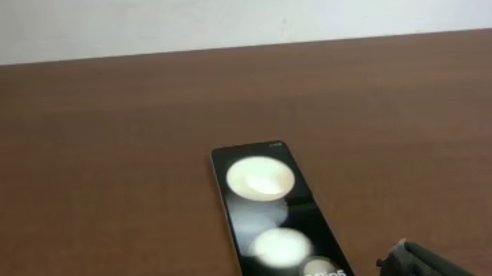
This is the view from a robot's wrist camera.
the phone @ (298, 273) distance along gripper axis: 5.3in
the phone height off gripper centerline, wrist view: 5.9in down
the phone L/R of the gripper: right
